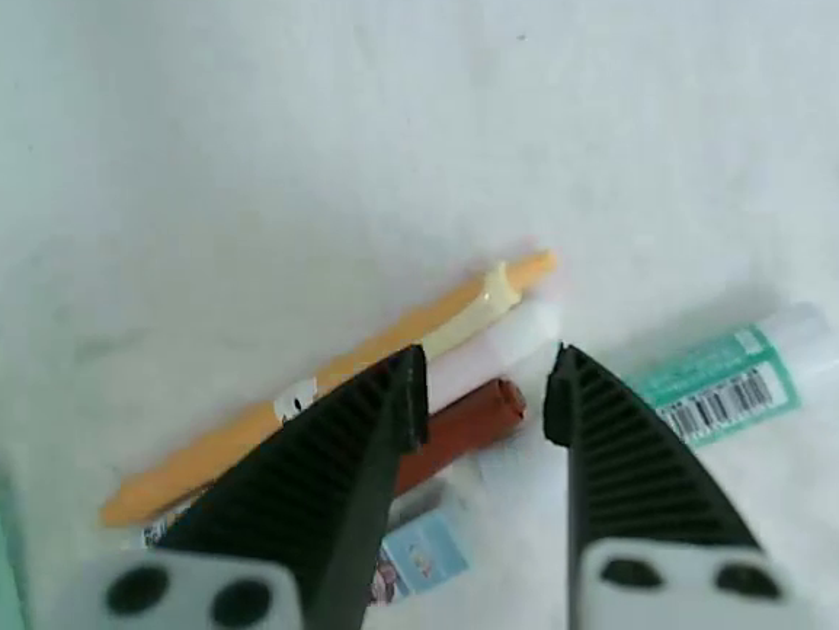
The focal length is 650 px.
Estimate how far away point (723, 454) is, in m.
0.172
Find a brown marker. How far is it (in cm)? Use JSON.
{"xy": [470, 427], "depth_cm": 16.3}
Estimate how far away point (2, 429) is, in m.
0.198
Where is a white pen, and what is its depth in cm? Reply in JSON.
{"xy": [492, 347], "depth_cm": 17.2}
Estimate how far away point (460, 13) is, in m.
0.173
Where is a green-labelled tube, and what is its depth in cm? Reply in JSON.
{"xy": [723, 374], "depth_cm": 14.6}
